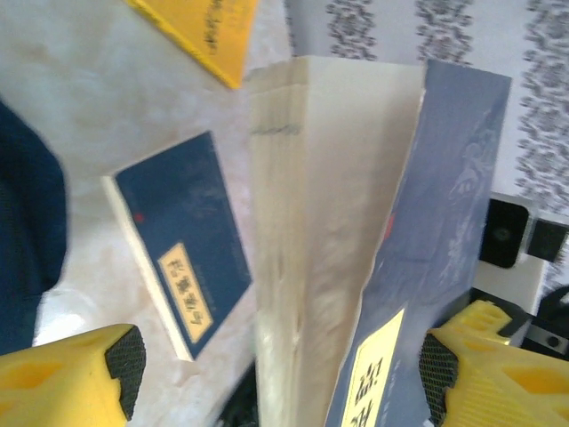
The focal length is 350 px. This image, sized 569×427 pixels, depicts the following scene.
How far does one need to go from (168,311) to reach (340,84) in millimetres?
272

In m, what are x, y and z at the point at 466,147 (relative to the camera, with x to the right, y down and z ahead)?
(0.066, -0.024, 0.122)

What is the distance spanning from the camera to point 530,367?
0.232ft

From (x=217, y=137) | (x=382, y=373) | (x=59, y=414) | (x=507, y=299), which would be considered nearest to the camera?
(x=59, y=414)

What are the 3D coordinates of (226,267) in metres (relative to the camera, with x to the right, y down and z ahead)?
(-0.056, 0.054, 0.373)

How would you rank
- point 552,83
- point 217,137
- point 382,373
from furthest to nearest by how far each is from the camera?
point 552,83 > point 217,137 > point 382,373

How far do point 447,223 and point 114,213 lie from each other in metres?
0.231

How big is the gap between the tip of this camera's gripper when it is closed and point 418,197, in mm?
61

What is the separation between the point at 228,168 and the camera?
389 millimetres

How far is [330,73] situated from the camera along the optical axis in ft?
0.250

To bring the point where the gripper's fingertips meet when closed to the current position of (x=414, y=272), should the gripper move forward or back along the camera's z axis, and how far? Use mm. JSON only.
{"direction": "forward", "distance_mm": 29}

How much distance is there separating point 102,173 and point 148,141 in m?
0.051

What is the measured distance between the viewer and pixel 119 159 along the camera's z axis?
26.8 centimetres

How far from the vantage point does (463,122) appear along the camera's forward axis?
0.115 meters

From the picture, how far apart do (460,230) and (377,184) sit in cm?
6.9

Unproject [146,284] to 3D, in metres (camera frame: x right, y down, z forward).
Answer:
(-0.111, 0.057, 0.293)

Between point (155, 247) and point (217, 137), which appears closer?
point (155, 247)

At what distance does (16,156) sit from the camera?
0.170m

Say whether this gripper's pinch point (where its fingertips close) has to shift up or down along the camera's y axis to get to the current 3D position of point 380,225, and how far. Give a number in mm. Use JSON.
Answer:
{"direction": "up", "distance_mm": 32}

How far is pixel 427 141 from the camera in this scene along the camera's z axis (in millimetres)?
103

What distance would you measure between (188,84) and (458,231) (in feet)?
0.926

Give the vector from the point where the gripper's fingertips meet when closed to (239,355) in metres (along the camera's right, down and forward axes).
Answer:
(-0.047, 0.130, 0.319)

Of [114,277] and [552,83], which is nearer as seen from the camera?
[114,277]

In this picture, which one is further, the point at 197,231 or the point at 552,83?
the point at 552,83

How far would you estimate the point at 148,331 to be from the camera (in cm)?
29.4

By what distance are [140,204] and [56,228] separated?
8.8cm

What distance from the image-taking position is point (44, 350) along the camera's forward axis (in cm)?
7.5
